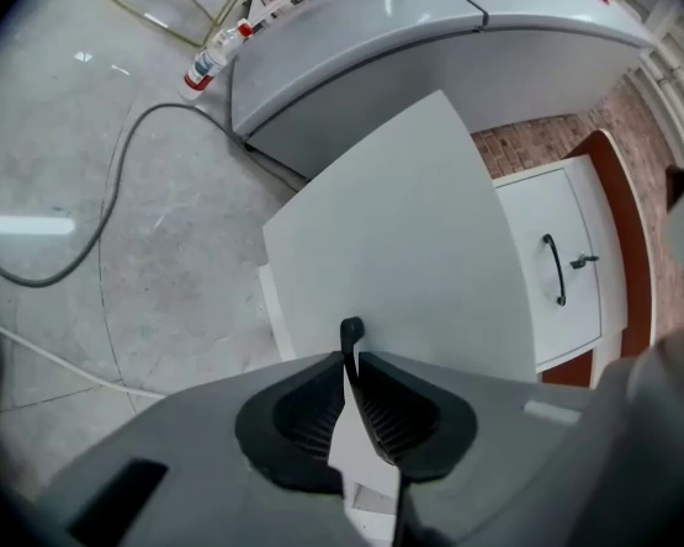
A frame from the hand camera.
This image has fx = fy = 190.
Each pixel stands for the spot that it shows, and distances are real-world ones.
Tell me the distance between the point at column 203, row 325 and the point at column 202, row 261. about 4.4 in
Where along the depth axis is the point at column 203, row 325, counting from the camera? about 10.7 in
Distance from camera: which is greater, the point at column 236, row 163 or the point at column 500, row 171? the point at column 500, row 171
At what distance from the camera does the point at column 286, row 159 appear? about 21.1 in
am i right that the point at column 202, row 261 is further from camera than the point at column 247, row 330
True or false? false
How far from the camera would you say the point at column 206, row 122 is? about 12.8 in
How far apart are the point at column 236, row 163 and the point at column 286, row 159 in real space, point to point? about 7.1 in
